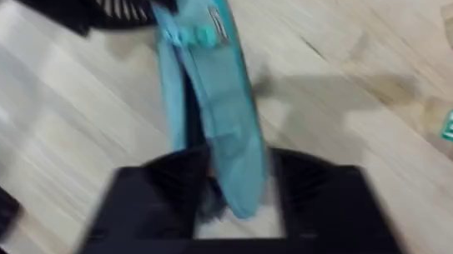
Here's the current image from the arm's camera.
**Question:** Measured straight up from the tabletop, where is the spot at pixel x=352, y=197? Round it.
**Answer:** 24 cm

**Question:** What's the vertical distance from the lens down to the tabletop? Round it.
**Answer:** 34 cm

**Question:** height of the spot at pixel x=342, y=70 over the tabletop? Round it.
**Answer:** 0 cm

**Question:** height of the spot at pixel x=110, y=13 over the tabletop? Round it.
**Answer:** 12 cm

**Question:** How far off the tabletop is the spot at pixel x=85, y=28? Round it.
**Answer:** 13 cm

